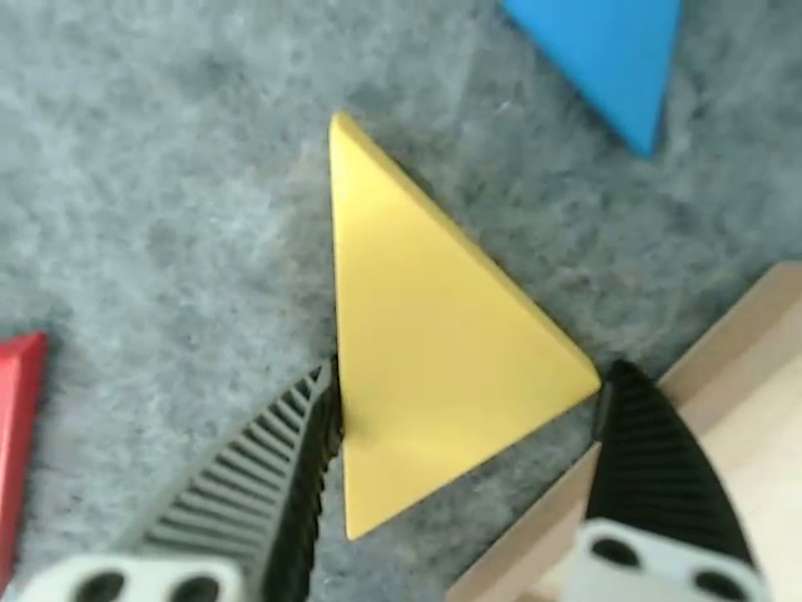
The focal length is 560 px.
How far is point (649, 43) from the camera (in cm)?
8.0
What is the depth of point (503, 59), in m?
0.087
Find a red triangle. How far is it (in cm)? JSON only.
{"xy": [23, 351], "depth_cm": 10.8}
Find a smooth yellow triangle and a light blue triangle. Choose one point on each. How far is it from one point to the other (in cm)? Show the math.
Smooth yellow triangle: pixel (455, 366), depth ≈ 11.3 cm
Light blue triangle: pixel (610, 47), depth ≈ 8.0 cm
Difference across the image ≈ 5.2 cm
Depth difference = 11.3 - 8.0 = 3.3 cm
Straight-line distance = sqrt(difference across the image^2 + depth difference^2) = sqrt(5.2^2 + 3.3^2) = 6.2 cm
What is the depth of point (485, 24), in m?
0.085
